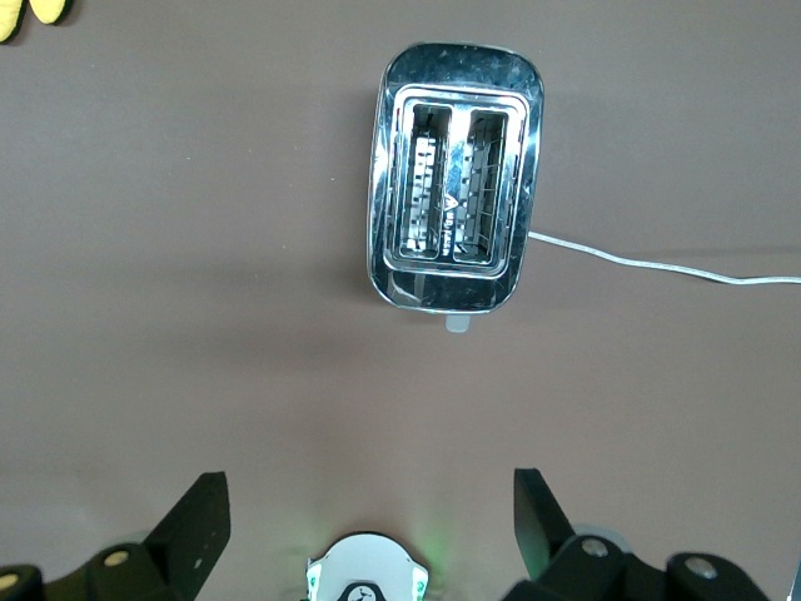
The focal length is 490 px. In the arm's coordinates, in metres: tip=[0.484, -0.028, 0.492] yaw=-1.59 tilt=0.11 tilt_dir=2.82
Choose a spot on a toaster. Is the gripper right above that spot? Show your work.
Toaster: pixel (454, 180)
Where the gripper would land: (399, 293)
Offset right in the picture ≈ 0.053 m
Offset up in the picture ≈ 0.106 m
Picture right, in the arm's axes = (cos(yaw), sin(yaw)) = (cos(-1.59), sin(-1.59)) = (-0.019, -1.000)
Picture up, in the arm's axes = (-sin(yaw), cos(yaw)) = (1.000, -0.019)
Move = offset right * picture right + offset up * picture up = 0.053 * (-0.019, -1.000) + 0.106 * (1.000, -0.019) = (0.105, -0.055) m
New position = tip + move = (0.484, -0.028) + (0.105, -0.055) = (0.589, -0.083) m
Length of the move = sqrt(0.105^2 + (-0.055)^2) = 0.119 m
Lined up (within 0.02 m)? 0.119 >= 0.02, so no
